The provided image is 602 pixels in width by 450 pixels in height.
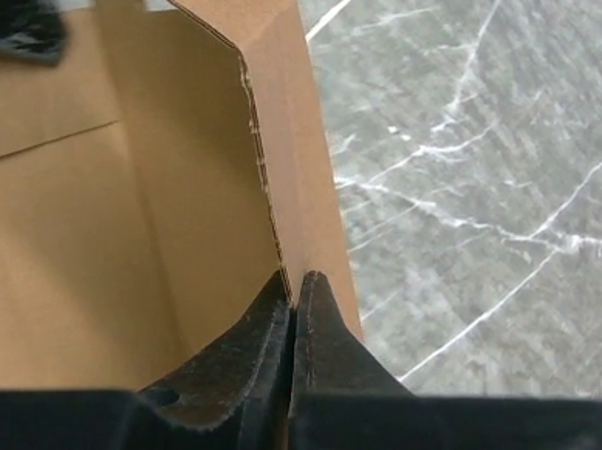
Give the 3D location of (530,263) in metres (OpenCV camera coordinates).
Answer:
(0.149, 0.025, 0.393)

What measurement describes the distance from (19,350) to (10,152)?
0.194 ft

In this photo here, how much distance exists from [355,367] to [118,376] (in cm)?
13.0

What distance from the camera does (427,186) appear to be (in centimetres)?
35.0

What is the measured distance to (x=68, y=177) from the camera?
0.190m

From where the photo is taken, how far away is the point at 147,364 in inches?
7.86

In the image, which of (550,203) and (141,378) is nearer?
(141,378)

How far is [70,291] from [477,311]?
248mm

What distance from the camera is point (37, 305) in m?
0.186

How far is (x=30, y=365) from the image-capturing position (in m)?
0.186

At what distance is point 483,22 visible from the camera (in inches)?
15.48

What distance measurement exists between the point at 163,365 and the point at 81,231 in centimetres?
5.1

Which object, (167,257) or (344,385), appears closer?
(344,385)

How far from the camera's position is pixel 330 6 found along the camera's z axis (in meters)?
0.325

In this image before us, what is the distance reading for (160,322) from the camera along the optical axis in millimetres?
200

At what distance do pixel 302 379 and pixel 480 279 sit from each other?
303mm

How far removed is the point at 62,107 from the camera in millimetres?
189

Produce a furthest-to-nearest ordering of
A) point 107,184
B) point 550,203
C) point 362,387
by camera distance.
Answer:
point 550,203 > point 107,184 > point 362,387

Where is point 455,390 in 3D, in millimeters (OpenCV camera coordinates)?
(88, 94, 345)

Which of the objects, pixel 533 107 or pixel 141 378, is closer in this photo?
pixel 141 378

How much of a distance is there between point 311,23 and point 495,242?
0.572 ft

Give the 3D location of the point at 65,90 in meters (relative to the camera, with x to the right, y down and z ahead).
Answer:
(-0.073, -0.042, 0.189)

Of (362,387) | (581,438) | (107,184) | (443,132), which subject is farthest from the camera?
(443,132)
